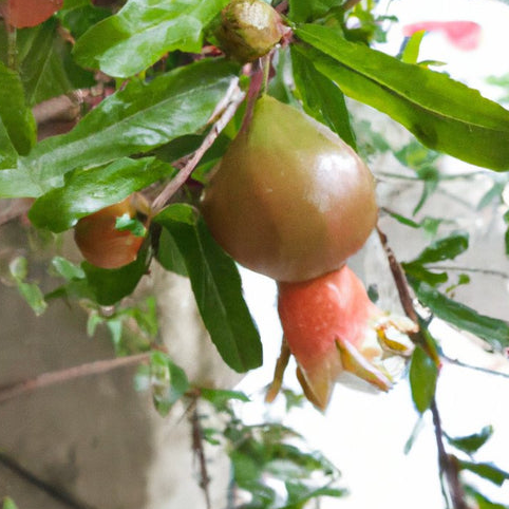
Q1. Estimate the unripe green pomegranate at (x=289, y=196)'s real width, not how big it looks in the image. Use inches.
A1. 1.4 in

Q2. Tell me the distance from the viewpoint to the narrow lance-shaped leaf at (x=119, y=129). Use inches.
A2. 9.3 in

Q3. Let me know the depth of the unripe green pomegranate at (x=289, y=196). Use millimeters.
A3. 235 mm

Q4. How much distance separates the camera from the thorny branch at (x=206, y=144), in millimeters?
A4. 236 mm

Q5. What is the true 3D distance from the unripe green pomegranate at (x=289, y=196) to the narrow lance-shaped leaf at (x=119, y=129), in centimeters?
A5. 3.7 cm

